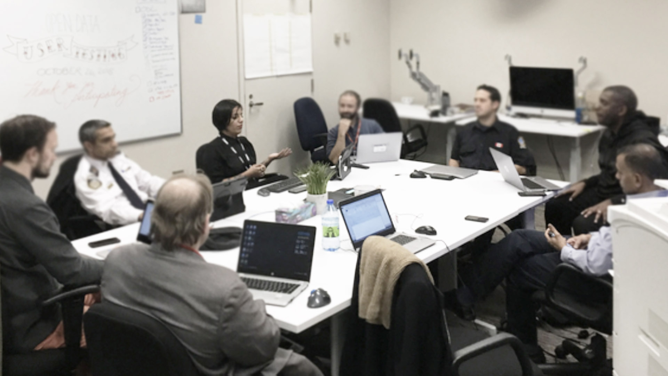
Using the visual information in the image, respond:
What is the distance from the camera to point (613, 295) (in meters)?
2.74

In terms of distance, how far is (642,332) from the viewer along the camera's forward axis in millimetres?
2529

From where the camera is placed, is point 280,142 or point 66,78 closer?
point 66,78

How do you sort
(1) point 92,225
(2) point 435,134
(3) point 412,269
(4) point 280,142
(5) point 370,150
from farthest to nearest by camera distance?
(2) point 435,134
(5) point 370,150
(4) point 280,142
(1) point 92,225
(3) point 412,269

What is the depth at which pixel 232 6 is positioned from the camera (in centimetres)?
314

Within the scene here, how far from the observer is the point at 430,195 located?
12.6ft

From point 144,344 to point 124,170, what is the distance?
2.81 ft

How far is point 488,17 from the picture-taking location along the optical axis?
574 cm

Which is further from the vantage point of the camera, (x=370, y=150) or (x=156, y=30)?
(x=370, y=150)

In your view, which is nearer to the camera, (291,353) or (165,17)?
(291,353)

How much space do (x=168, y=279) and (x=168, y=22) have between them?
4.24ft

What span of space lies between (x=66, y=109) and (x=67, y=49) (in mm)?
231

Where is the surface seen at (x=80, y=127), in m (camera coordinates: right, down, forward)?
(-0.93, -0.22, 2.52)

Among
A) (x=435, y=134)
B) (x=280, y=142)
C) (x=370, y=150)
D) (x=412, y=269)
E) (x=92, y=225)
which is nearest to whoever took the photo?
(x=412, y=269)

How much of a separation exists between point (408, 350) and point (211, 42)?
5.47 feet

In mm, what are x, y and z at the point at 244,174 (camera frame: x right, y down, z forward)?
(-412, -62, 3176)

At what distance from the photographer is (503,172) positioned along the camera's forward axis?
4.14 m

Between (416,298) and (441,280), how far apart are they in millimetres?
1611

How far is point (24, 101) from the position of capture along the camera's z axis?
2.49 meters

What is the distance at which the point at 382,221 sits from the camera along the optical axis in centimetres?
310

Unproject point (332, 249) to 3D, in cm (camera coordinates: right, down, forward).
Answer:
(-1, 26, 294)

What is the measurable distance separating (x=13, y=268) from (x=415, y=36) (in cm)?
369

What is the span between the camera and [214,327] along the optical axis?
199 cm
